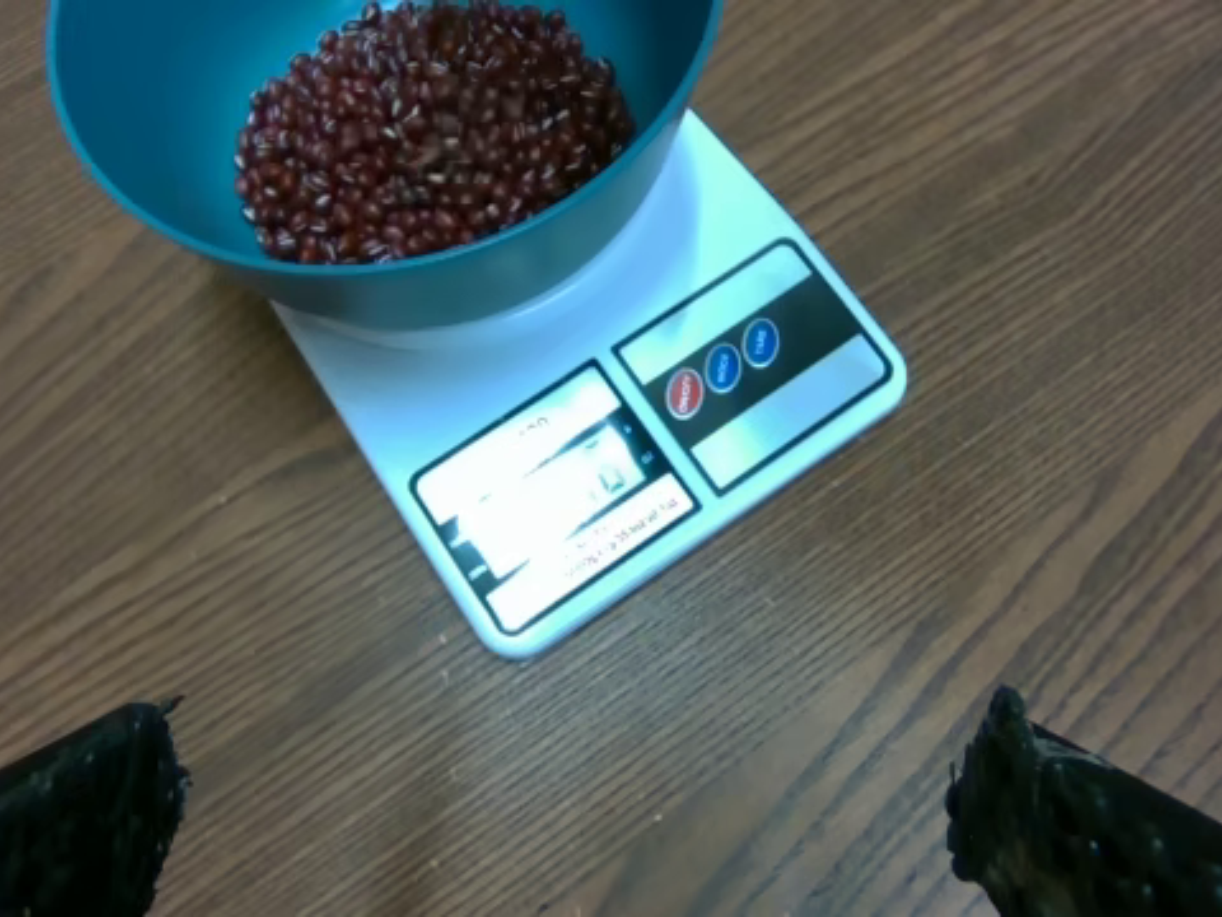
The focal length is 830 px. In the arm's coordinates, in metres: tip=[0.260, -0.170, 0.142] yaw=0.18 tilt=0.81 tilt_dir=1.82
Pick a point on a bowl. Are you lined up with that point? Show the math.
Bowl: at (159, 64)
Where the gripper would land if lowered straight down: (618, 761)
Offset right in the picture ≈ -0.128 m
Offset up in the picture ≈ 0.185 m
Picture right, in the arm's axes = (cos(yaw), sin(yaw)) = (cos(0.18), sin(0.18)) = (0.984, 0.179)
Picture up, in the arm's axes = (-sin(yaw), cos(yaw)) = (-0.179, 0.984)
Move = offset right × picture right + offset up × picture up = -0.128 × (0.984, 0.179) + 0.185 × (-0.179, 0.984) = (-0.159, 0.159) m
New position = tip + move = (0.260, -0.170) + (-0.159, 0.159) = (0.101, -0.011) m
Distance to move = √((-0.159)² + 0.159²) = 0.225 m
Lined up (within 0.02 m)? 0.225 ≥ 0.02, so no
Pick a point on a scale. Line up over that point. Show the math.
Scale: at (576, 429)
Where the gripper would land if lowered straight down: (618, 761)
Offset right in the picture ≈ -0.011 m
Offset up in the picture ≈ 0.094 m
Picture right, in the arm's axes = (cos(yaw), sin(yaw)) = (cos(0.18), sin(0.18)) = (0.984, 0.179)
Picture up, in the arm's axes = (-sin(yaw), cos(yaw)) = (-0.179, 0.984)
Move = offset right × picture right + offset up × picture up = -0.011 × (0.984, 0.179) + 0.094 × (-0.179, 0.984) = (-0.028, 0.091) m
New position = tip + move = (0.260, -0.170) + (-0.028, 0.091) = (0.232, -0.079) m
Distance to move = √((-0.028)² + 0.091²) = 0.095 m
Lined up to begin with (within 0.02 m)? 0.095 ≥ 0.02, so no
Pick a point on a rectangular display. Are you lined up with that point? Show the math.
Rectangular display: at (556, 492)
Where the gripper would land if lowered straight down: (618, 761)
Offset right in the picture ≈ -0.017 m
Offset up in the picture ≈ 0.074 m
Picture right, in the arm's axes = (cos(yaw), sin(yaw)) = (cos(0.18), sin(0.18)) = (0.984, 0.179)
Picture up, in the arm's axes = (-sin(yaw), cos(yaw)) = (-0.179, 0.984)
Move = offset right × picture right + offset up × picture up = -0.017 × (0.984, 0.179) + 0.074 × (-0.179, 0.984) = (-0.030, 0.070) m
New position = tip + move = (0.260, -0.170) + (-0.030, 0.070) = (0.230, -0.100) m
Distance to move = √((-0.030)² + 0.070²) = 0.076 m
Lined up (within 0.02 m)? 0.076 ≥ 0.02, so no
